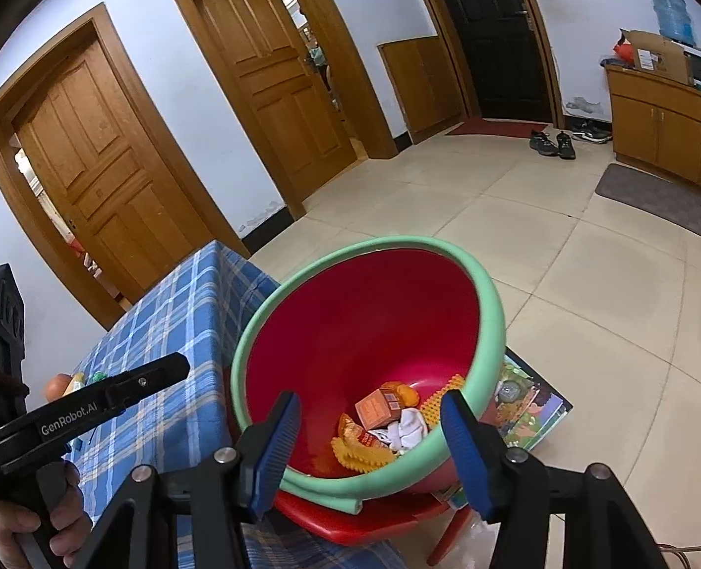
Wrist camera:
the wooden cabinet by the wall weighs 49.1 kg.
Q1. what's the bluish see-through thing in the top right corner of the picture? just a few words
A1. a big water jug

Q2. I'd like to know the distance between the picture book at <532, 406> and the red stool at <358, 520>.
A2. Approximately 29.8 centimeters

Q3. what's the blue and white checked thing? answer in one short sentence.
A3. it's a tablecloth draped over a table.

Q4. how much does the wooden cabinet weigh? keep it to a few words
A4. 49.1 kg

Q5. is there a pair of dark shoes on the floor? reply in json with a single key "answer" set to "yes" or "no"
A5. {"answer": "yes"}

